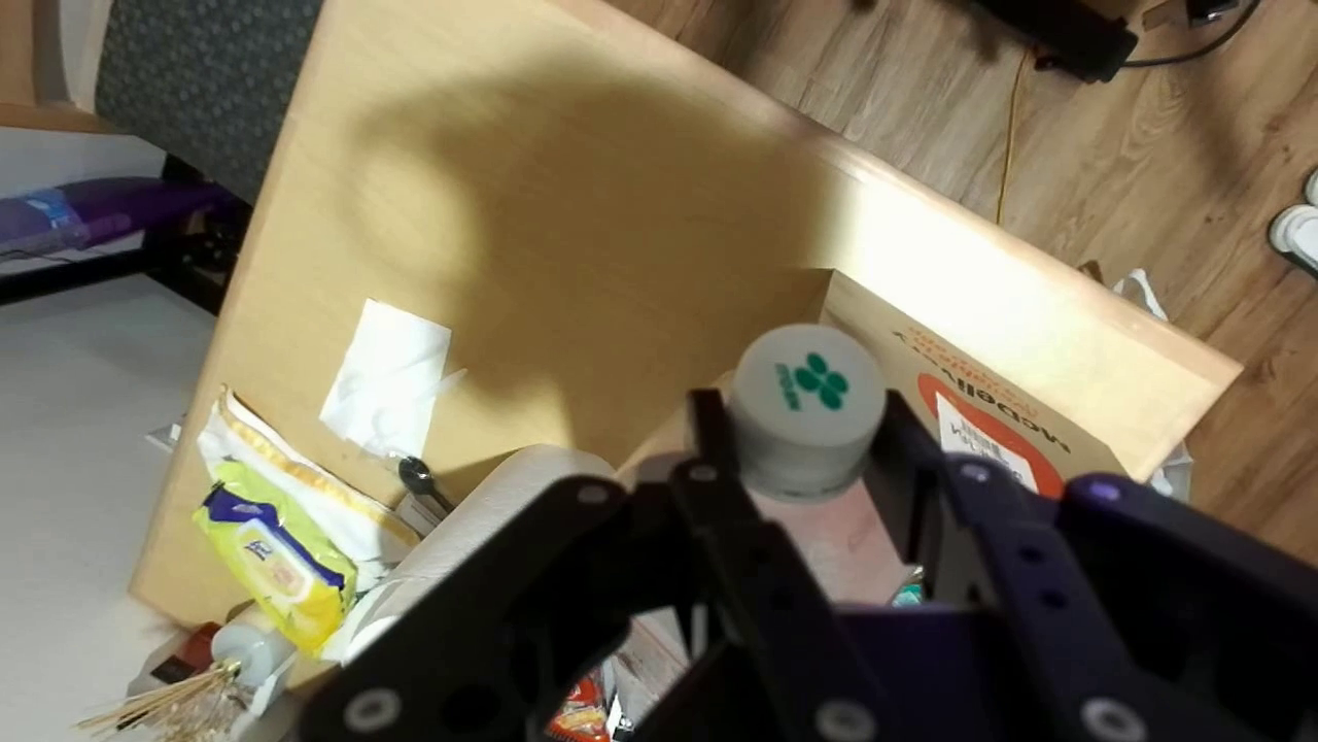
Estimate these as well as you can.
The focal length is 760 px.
Prompt: Can you tell how far the white cap @ <807, 382> is from the camera, in mm? No need to be exact.
Response: 153 millimeters from the camera.

Prompt: For my lab report, what is the width of the white cap @ <807, 382>, in mm? No need to be exact.
Response: roughly 29 millimeters

